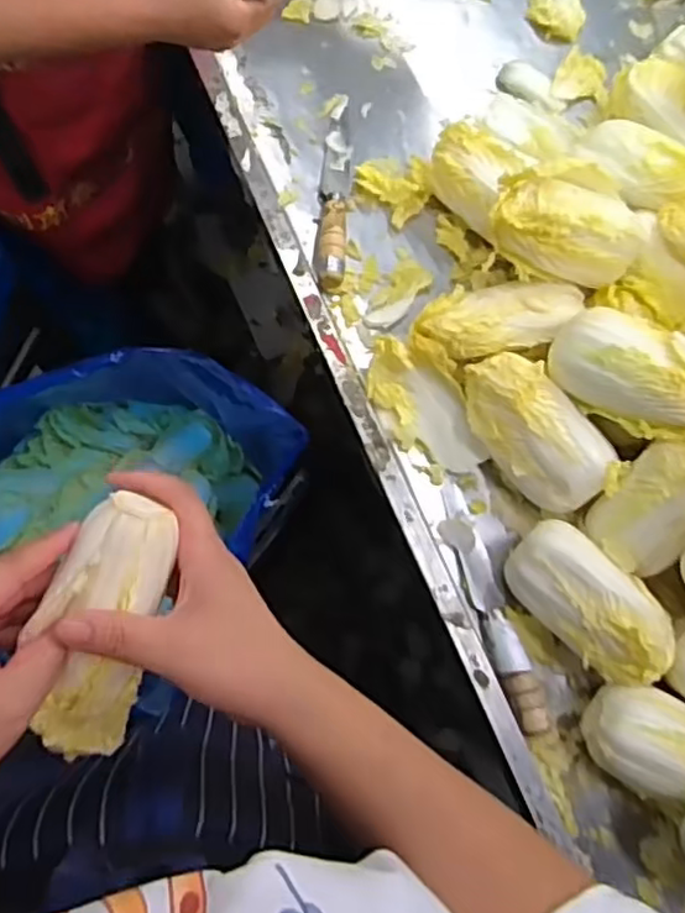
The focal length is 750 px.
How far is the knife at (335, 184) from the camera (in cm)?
72.9
